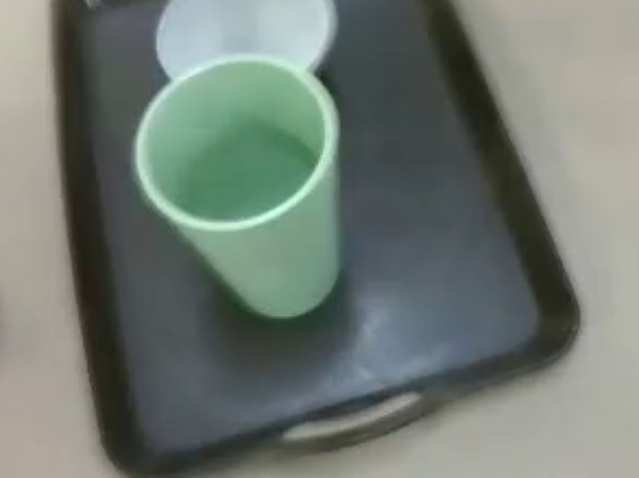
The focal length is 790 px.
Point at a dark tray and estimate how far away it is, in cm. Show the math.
Position in the image: (450, 300)
Edge pixels: (71, 227), (508, 131)
Span in pixels = √((508 − 71)² + (227 − 131)²) = 447 px
True span ≈ 28.5 cm
Depth = focal length × true span ÷ span in pixels = 790 × 28.5 ÷ 447 = 50.4 cm
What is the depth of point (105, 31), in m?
0.565
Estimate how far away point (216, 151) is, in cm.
39.6
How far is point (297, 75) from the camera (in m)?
0.347
